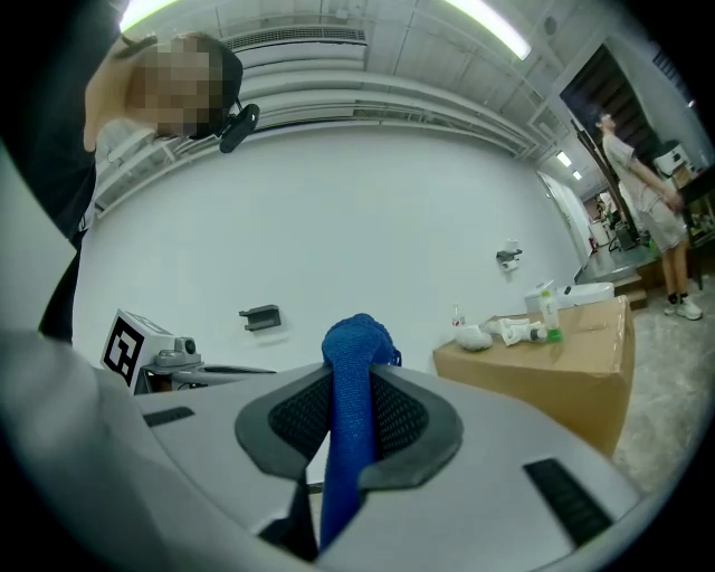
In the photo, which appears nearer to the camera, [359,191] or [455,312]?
[455,312]

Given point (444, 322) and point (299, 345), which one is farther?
point (444, 322)

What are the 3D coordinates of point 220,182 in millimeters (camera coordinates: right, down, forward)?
(-1002, -740, 961)

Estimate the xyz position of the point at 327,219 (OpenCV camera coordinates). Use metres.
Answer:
(-0.159, -0.375, 0.985)

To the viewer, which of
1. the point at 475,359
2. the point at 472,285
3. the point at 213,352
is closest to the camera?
the point at 475,359

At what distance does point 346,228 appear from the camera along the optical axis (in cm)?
98.5

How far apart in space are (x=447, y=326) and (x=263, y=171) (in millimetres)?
1638

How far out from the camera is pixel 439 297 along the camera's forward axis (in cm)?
94.7

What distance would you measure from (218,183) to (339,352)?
1.535 m

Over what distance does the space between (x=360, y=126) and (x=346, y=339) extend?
1.963 meters

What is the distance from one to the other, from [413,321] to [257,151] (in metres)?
1.729

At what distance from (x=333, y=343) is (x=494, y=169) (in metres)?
2.666

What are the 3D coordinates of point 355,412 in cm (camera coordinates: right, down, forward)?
(0.1, 7.4, 8.1)

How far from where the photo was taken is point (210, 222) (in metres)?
0.877

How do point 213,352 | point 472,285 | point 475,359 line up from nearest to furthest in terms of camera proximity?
1. point 475,359
2. point 213,352
3. point 472,285

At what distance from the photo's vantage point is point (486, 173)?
142.2 centimetres

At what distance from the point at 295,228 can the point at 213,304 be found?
636 mm

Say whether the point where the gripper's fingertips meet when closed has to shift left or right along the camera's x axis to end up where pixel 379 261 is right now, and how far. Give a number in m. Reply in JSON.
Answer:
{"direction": "right", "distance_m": 0.151}

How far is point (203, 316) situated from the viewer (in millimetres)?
740

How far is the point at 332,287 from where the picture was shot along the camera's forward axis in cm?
88.0

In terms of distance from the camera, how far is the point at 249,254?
86.5 centimetres

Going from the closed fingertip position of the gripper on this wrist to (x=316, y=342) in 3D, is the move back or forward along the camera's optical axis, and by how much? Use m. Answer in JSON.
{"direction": "forward", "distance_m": 0.693}

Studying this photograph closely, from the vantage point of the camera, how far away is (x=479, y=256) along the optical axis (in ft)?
3.542

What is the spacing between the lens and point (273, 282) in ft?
2.774

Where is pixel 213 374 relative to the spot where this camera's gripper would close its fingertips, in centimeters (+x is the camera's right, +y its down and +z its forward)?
(-13.6, 4.3, 2.2)

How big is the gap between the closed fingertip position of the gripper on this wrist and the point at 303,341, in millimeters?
768

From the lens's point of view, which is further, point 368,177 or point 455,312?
point 368,177
